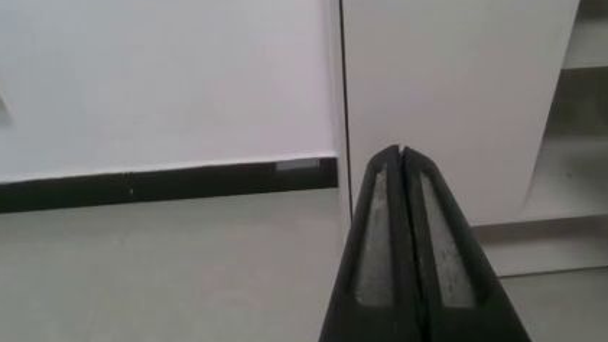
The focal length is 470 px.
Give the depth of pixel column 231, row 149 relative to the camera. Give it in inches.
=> 30.1 inches.
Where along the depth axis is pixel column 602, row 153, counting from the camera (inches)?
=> 25.1 inches.
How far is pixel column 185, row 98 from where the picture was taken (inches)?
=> 28.1 inches.
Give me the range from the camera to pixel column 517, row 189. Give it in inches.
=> 21.2 inches.
